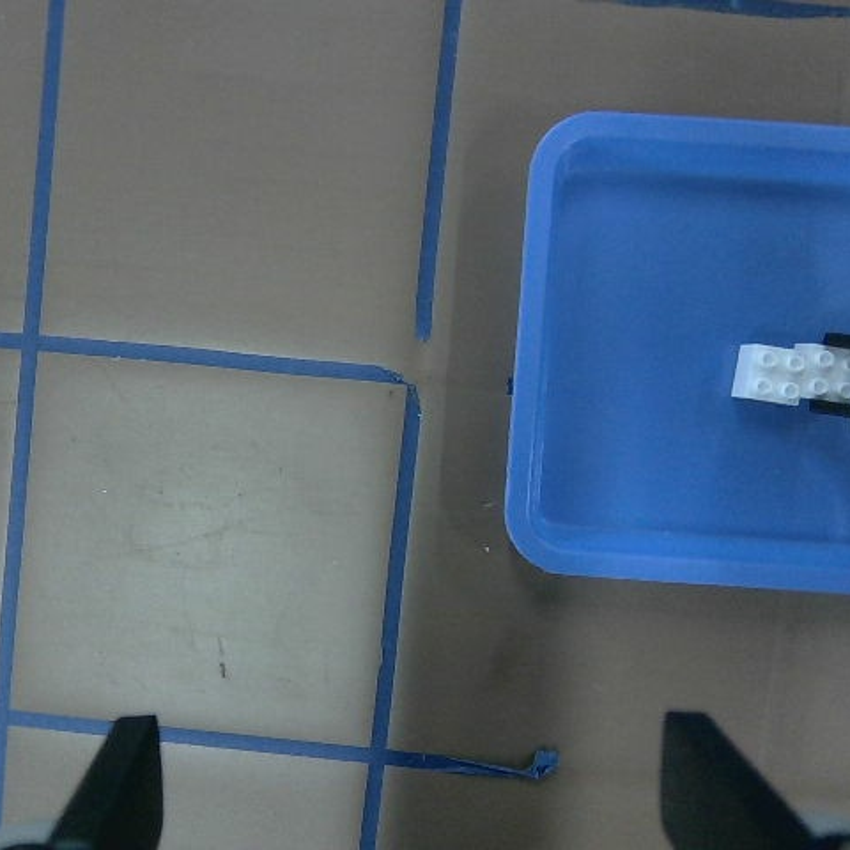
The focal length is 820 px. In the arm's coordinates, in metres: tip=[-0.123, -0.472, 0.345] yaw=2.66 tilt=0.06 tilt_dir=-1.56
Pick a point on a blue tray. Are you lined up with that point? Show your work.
Blue tray: pixel (687, 239)
Spot straight below the gripper: (389, 492)
Offset right in the picture ≈ 0.181 m
Offset up in the picture ≈ 0.153 m
Picture right, in the arm's axes = (cos(yaw), sin(yaw)) = (cos(2.66), sin(2.66)) = (-0.886, 0.463)
Picture up, in the arm's axes = (-sin(yaw), cos(yaw)) = (-0.463, -0.886)
Move = offset right × picture right + offset up × picture up = 0.181 × (-0.886, 0.463) + 0.153 × (-0.463, -0.886) = (-0.231, -0.052) m
Target = tip + move = (-0.123, -0.472) + (-0.231, -0.052) = (-0.354, -0.524) m
Length of the move = √((-0.231)² + (-0.052)²) = 0.237 m
Lined up (within 0.02 m)? 0.237 ≥ 0.02, so no
